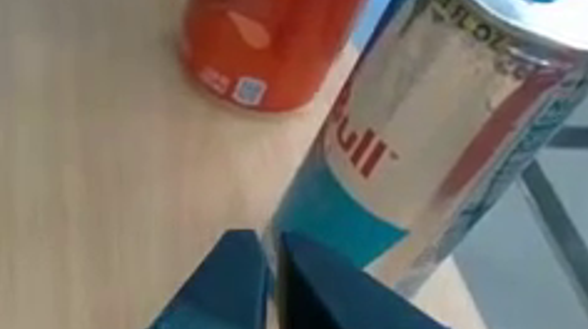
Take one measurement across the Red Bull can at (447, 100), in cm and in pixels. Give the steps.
Physical size: about 4.8 cm
Edge pixels: (364, 54), (538, 150)
Size in the image = sqrt((538 - 364)^2 + (150 - 54)^2) = 199 px
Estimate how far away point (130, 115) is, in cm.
31.0
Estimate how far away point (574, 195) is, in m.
1.855
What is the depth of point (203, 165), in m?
0.303
